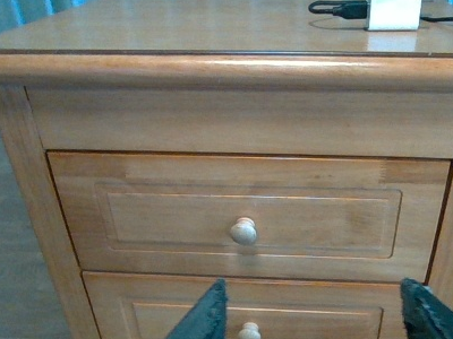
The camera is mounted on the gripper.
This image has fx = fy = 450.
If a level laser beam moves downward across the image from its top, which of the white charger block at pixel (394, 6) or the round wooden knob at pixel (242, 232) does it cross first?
The white charger block.

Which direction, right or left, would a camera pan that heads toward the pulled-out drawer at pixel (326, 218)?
Right.

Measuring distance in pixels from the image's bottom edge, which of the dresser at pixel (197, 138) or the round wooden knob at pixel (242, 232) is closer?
The round wooden knob.

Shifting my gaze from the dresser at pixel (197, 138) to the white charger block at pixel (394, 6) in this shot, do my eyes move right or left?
Right.

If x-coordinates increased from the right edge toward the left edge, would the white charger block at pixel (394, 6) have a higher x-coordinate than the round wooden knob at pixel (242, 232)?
No.

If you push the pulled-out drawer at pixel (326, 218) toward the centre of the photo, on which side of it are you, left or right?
Right.

